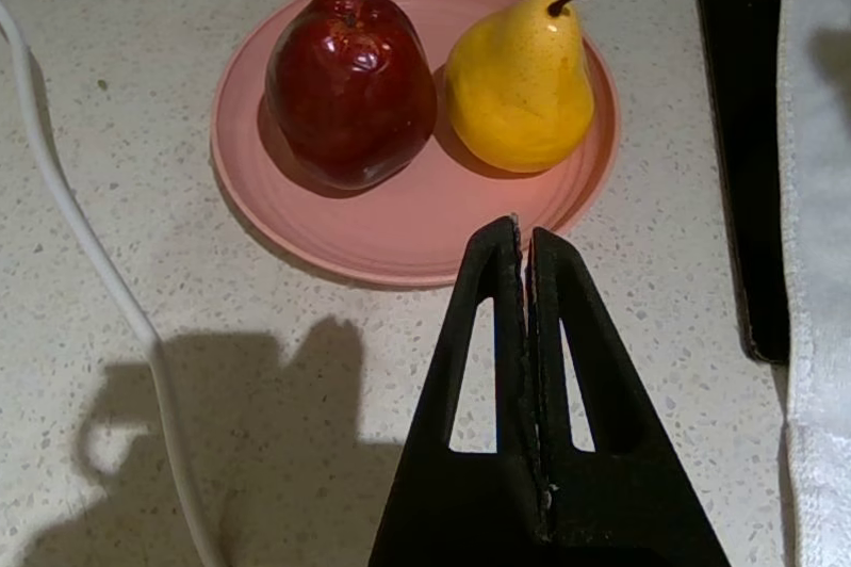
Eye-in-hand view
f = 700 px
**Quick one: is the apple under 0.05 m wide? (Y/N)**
N

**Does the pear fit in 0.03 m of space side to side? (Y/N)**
N

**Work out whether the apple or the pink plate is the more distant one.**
The pink plate

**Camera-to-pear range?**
About 0.292 m

